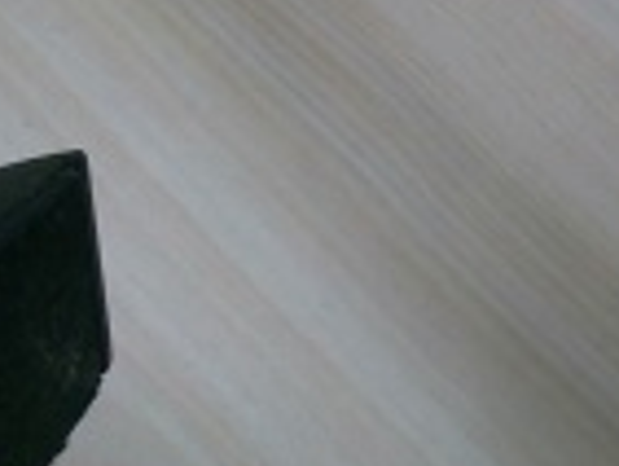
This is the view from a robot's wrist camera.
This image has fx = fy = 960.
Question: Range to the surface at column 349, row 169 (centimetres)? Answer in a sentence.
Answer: The depth of the surface at column 349, row 169 is 19 centimetres.

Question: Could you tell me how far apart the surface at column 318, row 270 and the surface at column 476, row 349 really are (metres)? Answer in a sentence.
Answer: The 3D distance between the surface at column 318, row 270 and the surface at column 476, row 349 comes to 0.03 metres.

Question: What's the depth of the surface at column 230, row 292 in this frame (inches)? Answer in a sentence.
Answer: The camera is separated from the surface at column 230, row 292 by 8 inches.

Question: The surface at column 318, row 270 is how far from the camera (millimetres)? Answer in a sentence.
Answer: From the lens, the surface at column 318, row 270 is about 190 millimetres away.

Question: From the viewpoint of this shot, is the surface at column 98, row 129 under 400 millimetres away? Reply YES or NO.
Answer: YES

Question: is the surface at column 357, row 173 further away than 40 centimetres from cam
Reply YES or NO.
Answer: NO

